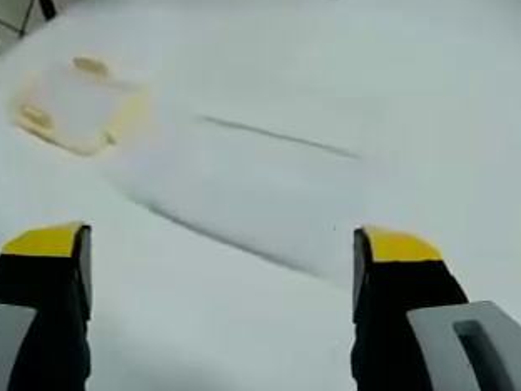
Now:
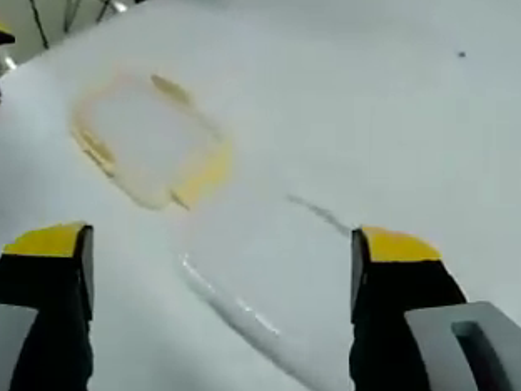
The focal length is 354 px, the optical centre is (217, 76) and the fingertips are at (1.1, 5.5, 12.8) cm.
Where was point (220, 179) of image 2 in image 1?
[143, 119]
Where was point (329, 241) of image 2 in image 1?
[246, 142]
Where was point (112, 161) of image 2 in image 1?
[51, 127]
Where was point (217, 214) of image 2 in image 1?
[145, 144]
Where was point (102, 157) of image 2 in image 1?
[43, 128]
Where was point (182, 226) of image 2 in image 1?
[117, 160]
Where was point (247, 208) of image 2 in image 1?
[169, 134]
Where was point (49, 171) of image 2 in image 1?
out of view
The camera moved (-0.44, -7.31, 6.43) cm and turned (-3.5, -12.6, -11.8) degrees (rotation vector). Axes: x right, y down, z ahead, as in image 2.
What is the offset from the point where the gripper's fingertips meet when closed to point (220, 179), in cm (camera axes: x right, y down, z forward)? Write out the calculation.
Match in image 1: (143, 119)
Lens distortion: small
Corrected for the turn = (143, 119) rotated by (3.5, 12.6, 11.8) degrees = (217, 89)
Shift in y = 89 − 179 = -90 px
Pixels from centre = 89 − 76 = 13 px
Depth = (focal length × move down − pixels from centre × move ahead) ÷ shift = (354 × (-7.31) − 13 × 6.43) ÷ (-90) = (-2587.74 − 83.59) ÷ (-90) = -2671.33 ÷ (-90) = 29.7 cm
Right of the camera ≈ 0.3 cm
Down from the camera ≈ 8.9 cm
From the fingertips = (right, down, depth) − fingertips = (0.3, 8.9, 29.7) − (1.1, 5.5, 12.8) = (-0.8, 3.4, 16.9) cm
Between the fingers? no
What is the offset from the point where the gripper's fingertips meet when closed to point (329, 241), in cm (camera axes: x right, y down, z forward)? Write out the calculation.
Match in image 1: (246, 142)
Lens distortion: too large to triangulate
Estimated depth ≈ 23.2 cm
Right of the camera ≈ 8.3 cm
Down from the camera ≈ 12.2 cm
From the fingertips = (right, down, depth) − fingertips = (8.3, 12.2, 23.2) − (1.1, 5.5, 12.8) = (7.2, 6.7, 10.4) cm
Between the fingers? no
